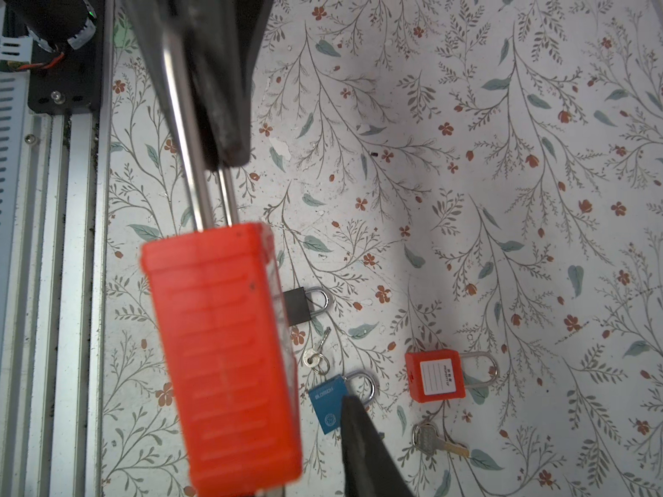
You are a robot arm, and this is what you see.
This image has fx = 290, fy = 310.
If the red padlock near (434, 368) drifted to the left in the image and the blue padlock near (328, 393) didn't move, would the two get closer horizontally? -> Yes.
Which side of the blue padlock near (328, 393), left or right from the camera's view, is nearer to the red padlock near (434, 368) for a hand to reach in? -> Right.
